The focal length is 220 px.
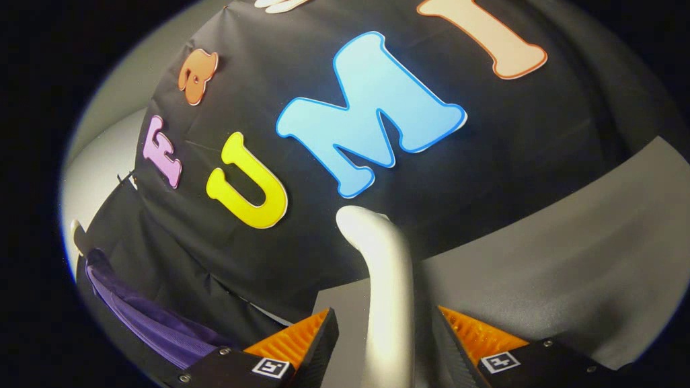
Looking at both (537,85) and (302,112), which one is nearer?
(537,85)

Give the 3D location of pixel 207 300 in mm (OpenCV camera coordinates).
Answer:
(-716, 560, 809)

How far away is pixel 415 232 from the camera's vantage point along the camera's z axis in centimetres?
51.4

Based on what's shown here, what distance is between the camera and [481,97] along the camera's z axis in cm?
31.1

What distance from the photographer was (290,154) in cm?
53.4

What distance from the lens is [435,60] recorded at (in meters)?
0.31

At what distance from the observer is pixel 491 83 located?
0.944ft

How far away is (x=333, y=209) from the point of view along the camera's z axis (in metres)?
0.57

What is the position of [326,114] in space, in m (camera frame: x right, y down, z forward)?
(-0.045, -0.195, 0.446)

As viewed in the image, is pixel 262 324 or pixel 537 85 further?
pixel 262 324

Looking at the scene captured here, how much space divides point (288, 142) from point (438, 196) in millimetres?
379

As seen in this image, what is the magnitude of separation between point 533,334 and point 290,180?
22.95 inches

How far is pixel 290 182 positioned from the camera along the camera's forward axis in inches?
22.53

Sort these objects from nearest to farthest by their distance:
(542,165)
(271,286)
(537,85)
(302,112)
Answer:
(537,85), (542,165), (302,112), (271,286)

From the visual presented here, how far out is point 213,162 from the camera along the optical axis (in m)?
0.62

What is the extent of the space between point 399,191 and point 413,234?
0.442 ft

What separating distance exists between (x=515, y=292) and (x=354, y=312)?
18.8 cm

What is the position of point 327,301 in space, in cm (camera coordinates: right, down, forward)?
(-3.1, 18.1, 29.2)

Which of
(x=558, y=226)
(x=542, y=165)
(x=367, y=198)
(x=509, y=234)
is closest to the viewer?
(x=558, y=226)

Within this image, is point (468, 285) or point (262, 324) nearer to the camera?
point (468, 285)

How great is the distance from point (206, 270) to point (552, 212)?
48.97 inches

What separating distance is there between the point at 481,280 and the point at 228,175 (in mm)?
700

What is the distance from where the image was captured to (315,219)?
0.61 metres
